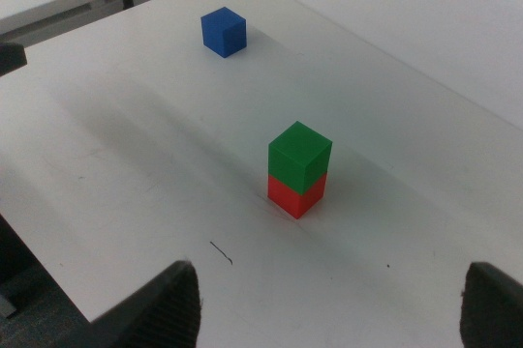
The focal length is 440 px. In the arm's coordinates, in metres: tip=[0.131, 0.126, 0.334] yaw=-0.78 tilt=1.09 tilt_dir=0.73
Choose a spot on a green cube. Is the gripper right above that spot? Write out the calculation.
Green cube: at (300, 155)
Going straight down, the gripper lands: below the picture
Offset right in the picture: about 0.006 m
Offset up in the picture: about 0.268 m
Picture right, in the arm's axes = (cos(yaw), sin(yaw)) = (cos(-0.78), sin(-0.78)) = (0.711, -0.703)
Picture up, in the arm's axes = (-sin(yaw), cos(yaw)) = (0.703, 0.711)
Move = offset right * picture right + offset up * picture up = 0.006 * (0.711, -0.703) + 0.268 * (0.703, 0.711) = (0.193, 0.186) m
Goal = tip + move = (0.131, 0.126) + (0.193, 0.186) = (0.324, 0.312) m
Distance to move = sqrt(0.193^2 + 0.186^2) = 0.268 m
Lined up (within 0.02 m)? 0.268 >= 0.02, so no
